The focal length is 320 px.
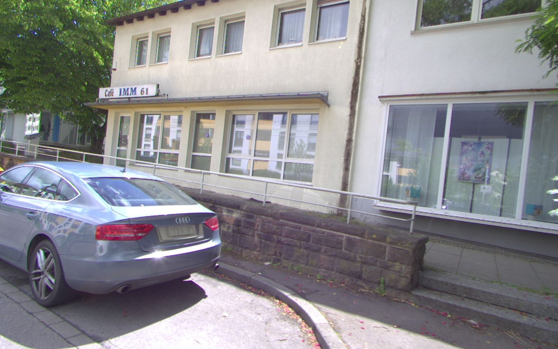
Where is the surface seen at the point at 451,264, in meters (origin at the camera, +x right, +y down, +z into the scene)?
(2.67, 1.34, 4.84)

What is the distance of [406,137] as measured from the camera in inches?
298

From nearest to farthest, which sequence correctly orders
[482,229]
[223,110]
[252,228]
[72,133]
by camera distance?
1. [252,228]
2. [482,229]
3. [223,110]
4. [72,133]

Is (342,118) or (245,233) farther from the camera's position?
(342,118)

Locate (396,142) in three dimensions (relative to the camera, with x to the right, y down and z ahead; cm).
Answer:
(282, -72, 766)

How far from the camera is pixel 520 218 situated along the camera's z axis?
5808mm

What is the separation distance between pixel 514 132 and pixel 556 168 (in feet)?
17.0

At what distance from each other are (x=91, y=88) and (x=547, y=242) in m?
19.8

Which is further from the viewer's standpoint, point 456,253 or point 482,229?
point 482,229

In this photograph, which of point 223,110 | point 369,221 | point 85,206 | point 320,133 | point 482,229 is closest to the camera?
point 85,206

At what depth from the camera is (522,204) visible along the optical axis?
19.1 feet

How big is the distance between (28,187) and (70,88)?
45.8 ft

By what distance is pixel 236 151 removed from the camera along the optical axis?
10385mm

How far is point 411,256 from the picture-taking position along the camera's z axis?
391 centimetres

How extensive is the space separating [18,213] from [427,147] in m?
7.30

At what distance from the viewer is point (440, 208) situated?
654 cm

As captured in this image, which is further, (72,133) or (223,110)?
(72,133)

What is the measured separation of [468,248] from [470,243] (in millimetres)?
548

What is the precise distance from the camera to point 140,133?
13250 mm

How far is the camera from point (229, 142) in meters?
10.6

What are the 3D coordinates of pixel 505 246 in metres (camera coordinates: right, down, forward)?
(4.60, 1.40, 6.32)

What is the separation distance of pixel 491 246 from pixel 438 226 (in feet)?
3.44

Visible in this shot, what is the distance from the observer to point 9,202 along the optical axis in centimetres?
384
